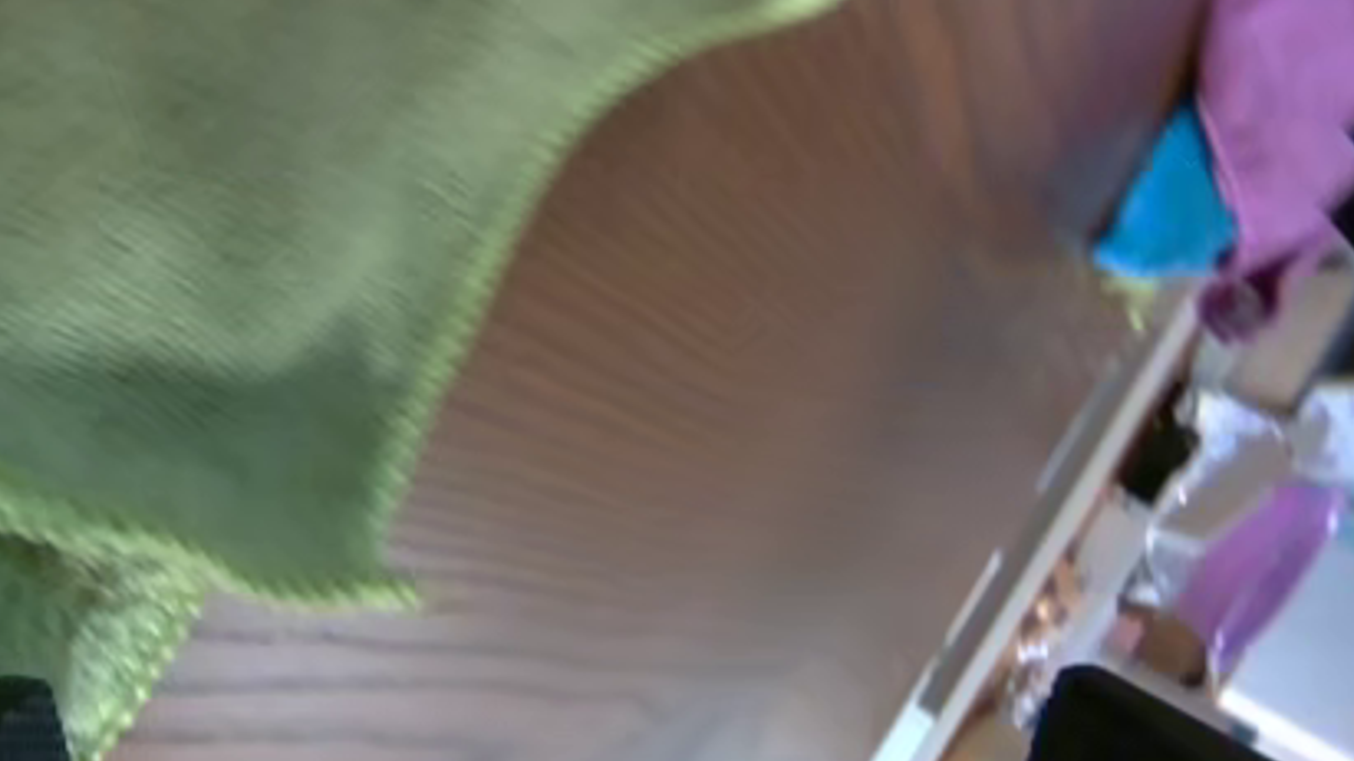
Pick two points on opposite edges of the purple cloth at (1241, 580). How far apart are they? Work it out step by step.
Actual span ≈ 26.5 cm
Edges: (1200, 635), (1313, 485)
Apparent span = sqrt((1313 - 1200)^2 + (635 - 485)^2) = 188 px
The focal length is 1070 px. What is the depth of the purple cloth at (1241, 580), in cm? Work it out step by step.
Depth = focal length * actual span / apparent span = 1070 * 26.5 / 188 = 150.8 cm
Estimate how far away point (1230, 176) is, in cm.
50.2
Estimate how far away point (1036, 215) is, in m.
0.401
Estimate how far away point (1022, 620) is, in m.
1.052
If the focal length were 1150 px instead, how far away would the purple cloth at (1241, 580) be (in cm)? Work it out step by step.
Depth = focal length * actual span / apparent span = 1150 * 26.5 / 188 = 162.1 cm
